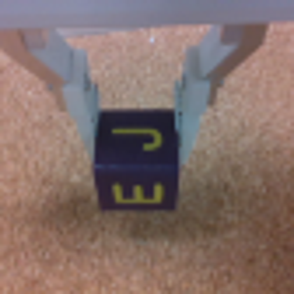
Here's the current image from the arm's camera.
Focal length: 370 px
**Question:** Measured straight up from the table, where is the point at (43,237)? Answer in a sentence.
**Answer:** The point at (43,237) is 0.0 inches above the table.

